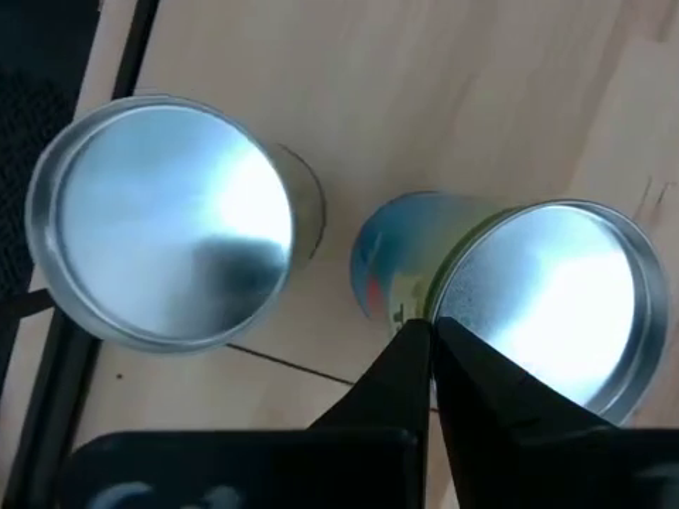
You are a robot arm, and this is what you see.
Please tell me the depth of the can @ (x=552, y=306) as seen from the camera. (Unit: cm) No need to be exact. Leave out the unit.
12
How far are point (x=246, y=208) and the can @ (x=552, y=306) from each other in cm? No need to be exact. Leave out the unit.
9
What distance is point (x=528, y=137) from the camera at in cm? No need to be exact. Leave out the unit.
25
